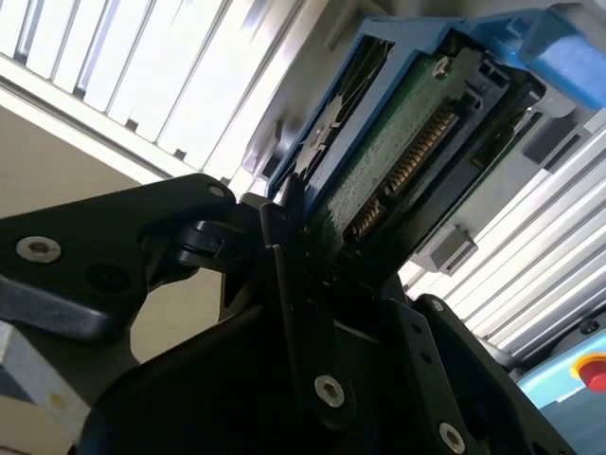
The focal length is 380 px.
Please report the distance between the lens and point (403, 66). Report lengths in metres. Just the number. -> 0.11
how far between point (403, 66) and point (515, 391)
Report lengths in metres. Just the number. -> 0.10
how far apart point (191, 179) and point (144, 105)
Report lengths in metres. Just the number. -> 0.20
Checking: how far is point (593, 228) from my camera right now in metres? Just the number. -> 0.33
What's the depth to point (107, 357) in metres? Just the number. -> 0.07
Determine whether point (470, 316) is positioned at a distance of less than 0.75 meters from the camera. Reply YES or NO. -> YES.
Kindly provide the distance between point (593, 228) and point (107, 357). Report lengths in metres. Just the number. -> 0.39
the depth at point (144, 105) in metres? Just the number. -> 0.27
